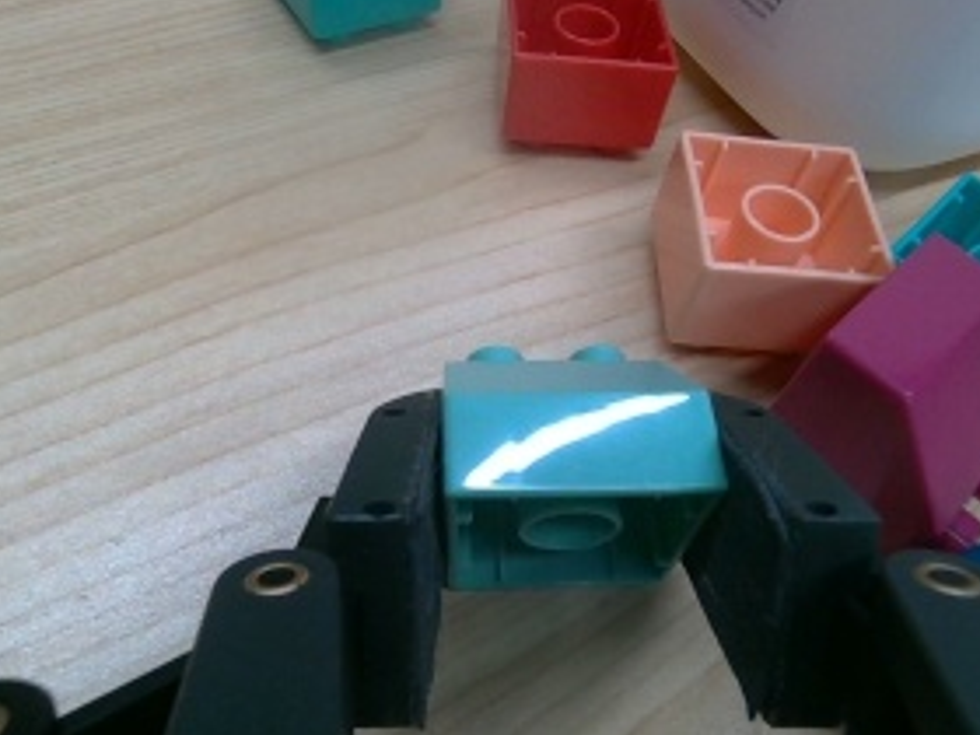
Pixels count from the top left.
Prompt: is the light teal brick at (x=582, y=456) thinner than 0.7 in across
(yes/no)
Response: No.

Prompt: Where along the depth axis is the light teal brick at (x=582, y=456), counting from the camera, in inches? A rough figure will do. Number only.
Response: 3

